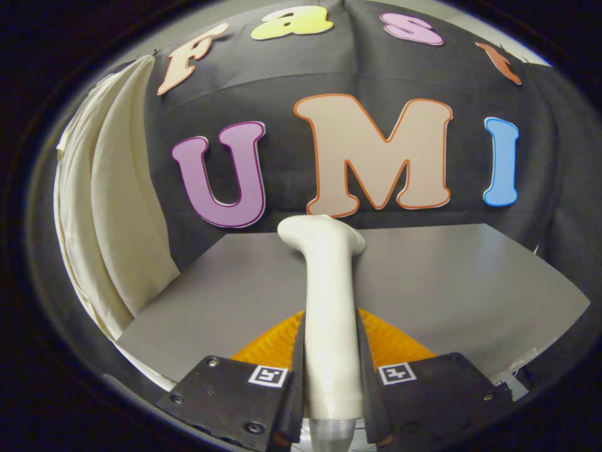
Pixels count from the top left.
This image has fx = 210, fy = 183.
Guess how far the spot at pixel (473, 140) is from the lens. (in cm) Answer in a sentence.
As far as I can tell, the spot at pixel (473, 140) is 33.0 cm from the camera.

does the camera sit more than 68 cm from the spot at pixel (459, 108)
Nope

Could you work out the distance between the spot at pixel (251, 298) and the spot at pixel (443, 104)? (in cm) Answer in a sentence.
Going straight from the spot at pixel (251, 298) to the spot at pixel (443, 104) covers 57.1 cm.

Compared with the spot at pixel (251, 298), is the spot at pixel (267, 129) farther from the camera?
Yep

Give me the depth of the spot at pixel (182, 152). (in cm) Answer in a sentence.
The estimated depth of the spot at pixel (182, 152) from the camera is 46.4 cm.

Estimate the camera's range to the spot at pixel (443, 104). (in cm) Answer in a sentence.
The distance from the camera to the spot at pixel (443, 104) is 31.3 cm.

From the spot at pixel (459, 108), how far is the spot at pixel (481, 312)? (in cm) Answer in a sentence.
Taking depth into account, the spot at pixel (459, 108) and the spot at pixel (481, 312) are 52.0 cm apart.

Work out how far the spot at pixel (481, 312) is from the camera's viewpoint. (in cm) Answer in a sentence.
The camera sees the spot at pixel (481, 312) at a depth of 10.7 cm.

